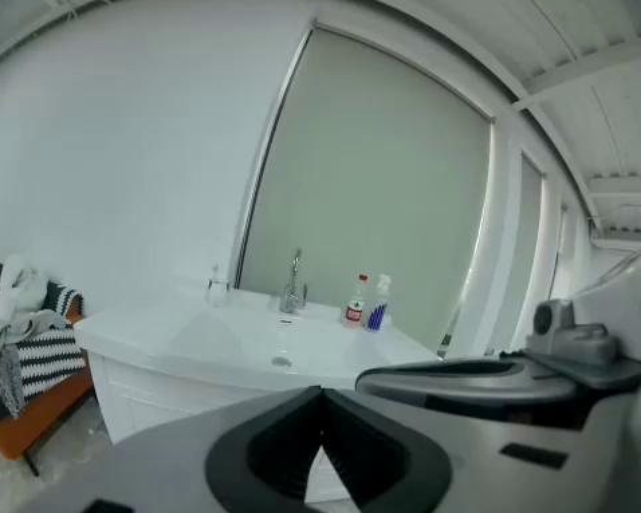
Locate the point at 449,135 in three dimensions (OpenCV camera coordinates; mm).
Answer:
(935, -918, 1269)

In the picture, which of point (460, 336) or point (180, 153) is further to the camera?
point (460, 336)

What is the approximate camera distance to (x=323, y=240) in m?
1.04

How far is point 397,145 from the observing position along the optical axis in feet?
3.77

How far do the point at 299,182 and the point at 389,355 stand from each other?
87.8 cm

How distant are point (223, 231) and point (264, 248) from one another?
0.24 m

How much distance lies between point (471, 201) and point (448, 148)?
0.43m

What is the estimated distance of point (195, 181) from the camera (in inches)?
29.08

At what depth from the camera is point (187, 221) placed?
2.410ft

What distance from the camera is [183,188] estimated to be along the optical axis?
72.8cm

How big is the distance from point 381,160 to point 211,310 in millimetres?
1152

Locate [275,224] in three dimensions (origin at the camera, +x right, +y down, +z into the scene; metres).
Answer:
(-0.218, -0.160, 0.981)

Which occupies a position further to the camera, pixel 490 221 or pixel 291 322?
pixel 490 221

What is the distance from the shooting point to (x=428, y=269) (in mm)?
1233

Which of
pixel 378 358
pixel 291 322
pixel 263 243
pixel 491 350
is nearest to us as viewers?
pixel 378 358

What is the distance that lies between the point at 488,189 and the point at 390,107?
102.5 centimetres

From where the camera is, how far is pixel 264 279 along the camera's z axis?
3.188 ft

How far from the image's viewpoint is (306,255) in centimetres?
102.3

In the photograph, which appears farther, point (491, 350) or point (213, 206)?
point (491, 350)

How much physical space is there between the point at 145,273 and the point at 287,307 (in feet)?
2.05

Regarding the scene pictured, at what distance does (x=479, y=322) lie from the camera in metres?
1.19

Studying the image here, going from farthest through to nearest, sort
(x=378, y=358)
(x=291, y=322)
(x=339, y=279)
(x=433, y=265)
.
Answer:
(x=433, y=265), (x=339, y=279), (x=291, y=322), (x=378, y=358)

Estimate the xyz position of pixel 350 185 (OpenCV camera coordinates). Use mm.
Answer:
(160, -384, 1075)
